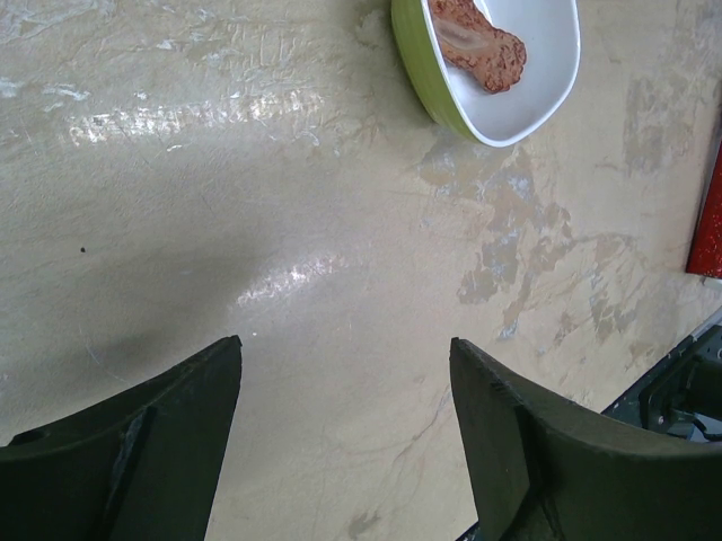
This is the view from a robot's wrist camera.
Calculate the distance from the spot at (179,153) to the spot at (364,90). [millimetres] They're about 95 mm apart.
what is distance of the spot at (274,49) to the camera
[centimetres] 18.8 cm or so.
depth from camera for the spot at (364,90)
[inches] 8.5 in, roughly.
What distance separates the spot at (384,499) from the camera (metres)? I'd estimate 0.269 m.
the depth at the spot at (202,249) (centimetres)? It's roughly 18.4 cm from the lens.
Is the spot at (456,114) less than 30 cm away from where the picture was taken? Yes
